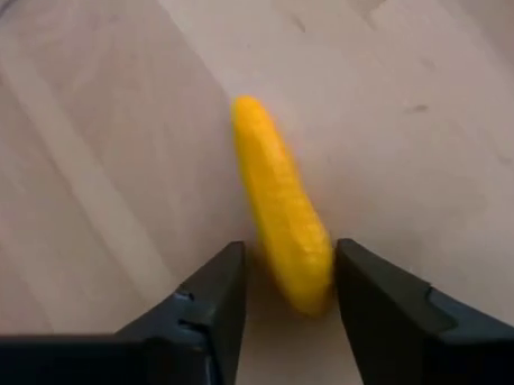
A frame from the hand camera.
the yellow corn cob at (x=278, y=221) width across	1.6 centimetres
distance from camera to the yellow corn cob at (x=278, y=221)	9.8 centimetres
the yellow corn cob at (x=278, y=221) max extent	6.3 centimetres
